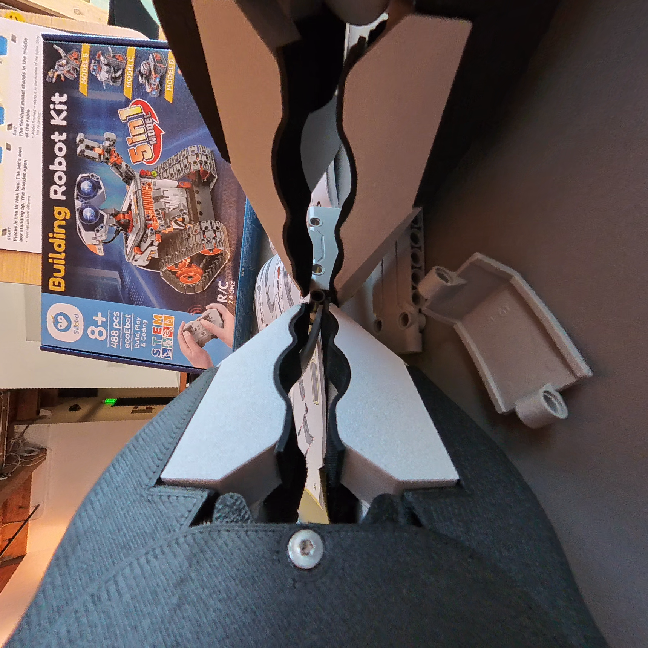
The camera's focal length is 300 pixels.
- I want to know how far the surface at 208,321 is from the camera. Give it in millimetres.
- 319 mm
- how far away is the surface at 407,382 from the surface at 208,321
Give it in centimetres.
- 27.3 cm
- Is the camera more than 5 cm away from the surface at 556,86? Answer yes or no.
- yes
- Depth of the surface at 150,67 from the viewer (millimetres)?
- 302 mm
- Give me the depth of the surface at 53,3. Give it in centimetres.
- 219.8 cm
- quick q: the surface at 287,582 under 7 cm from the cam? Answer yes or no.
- yes
